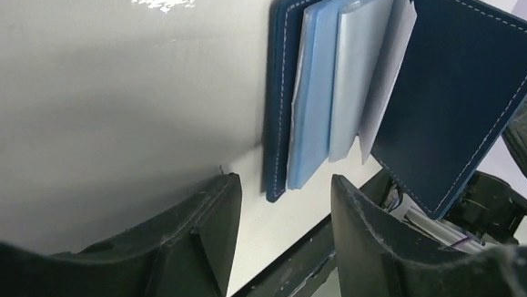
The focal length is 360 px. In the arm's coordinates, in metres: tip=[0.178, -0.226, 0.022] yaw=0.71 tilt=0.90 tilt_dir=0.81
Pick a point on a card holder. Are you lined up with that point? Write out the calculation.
Card holder: pixel (474, 58)
Going straight down, the gripper lands at: (252, 157)
Offset right in the picture ≈ 0.079 m
Offset up in the picture ≈ 0.035 m
Picture right, in the arm's axes = (cos(yaw), sin(yaw)) = (cos(0.71), sin(0.71)) = (0.758, 0.652)
Picture up, in the arm's axes = (-sin(yaw), cos(yaw)) = (-0.652, 0.758)
Move = offset right × picture right + offset up × picture up = 0.079 × (0.758, 0.652) + 0.035 × (-0.652, 0.758) = (0.037, 0.078) m
Target = tip + move = (0.178, -0.226) + (0.037, 0.078) = (0.215, -0.148) m
Distance to move = √(0.037² + 0.078²) = 0.086 m
Lined up (within 0.02 m)? 0.086 ≥ 0.02, so no
